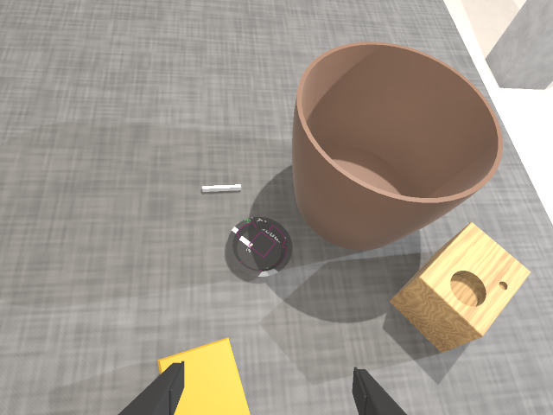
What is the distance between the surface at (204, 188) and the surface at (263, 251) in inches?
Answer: 2.8
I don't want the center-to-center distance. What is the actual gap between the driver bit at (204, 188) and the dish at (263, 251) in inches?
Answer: 1.2
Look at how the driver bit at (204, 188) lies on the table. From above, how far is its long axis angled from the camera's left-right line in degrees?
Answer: 8
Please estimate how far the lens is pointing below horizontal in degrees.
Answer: 59
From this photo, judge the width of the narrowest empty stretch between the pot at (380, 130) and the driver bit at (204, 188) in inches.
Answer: 1.7
